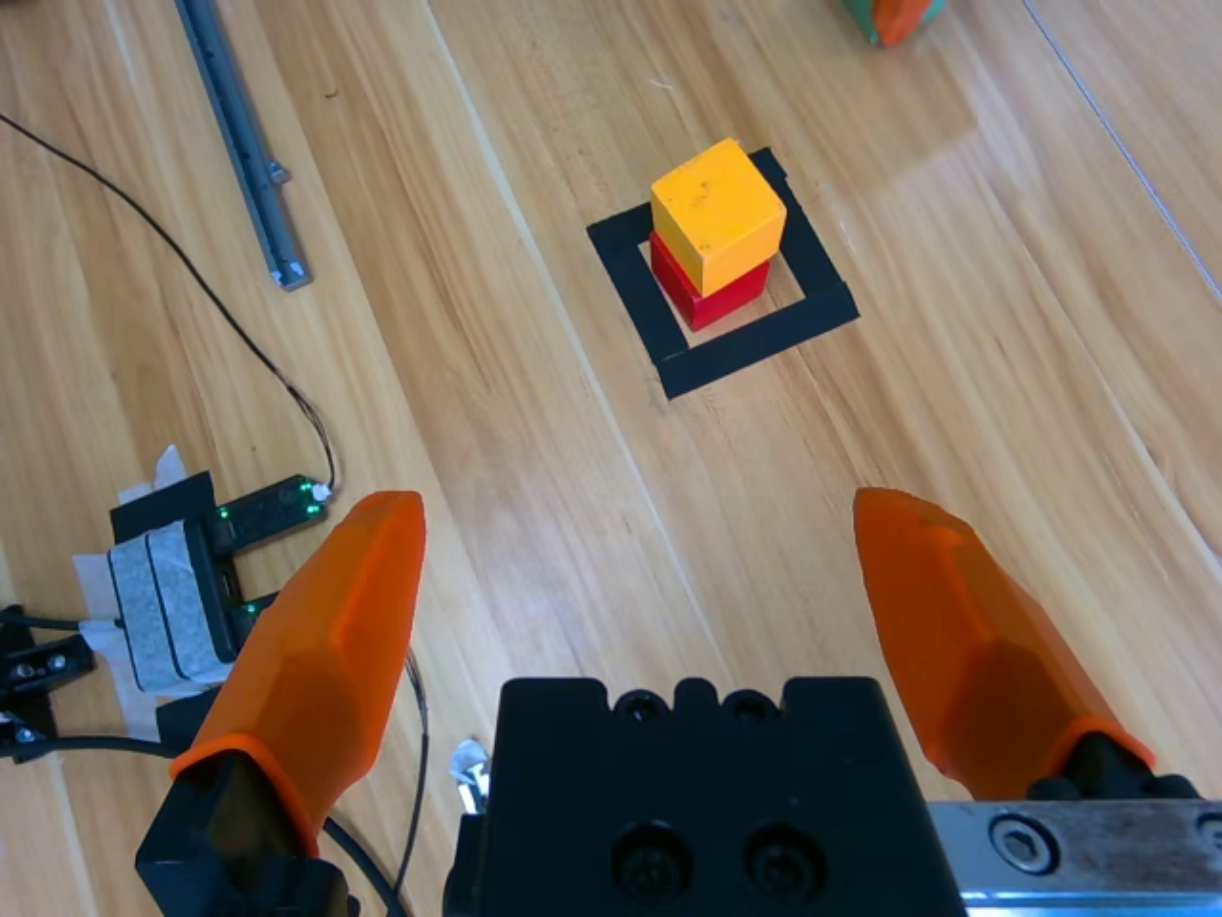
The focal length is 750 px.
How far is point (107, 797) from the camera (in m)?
0.357
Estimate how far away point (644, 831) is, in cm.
6.8
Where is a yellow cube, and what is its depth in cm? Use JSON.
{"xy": [718, 214], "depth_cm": 29.8}
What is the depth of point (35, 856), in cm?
35.5
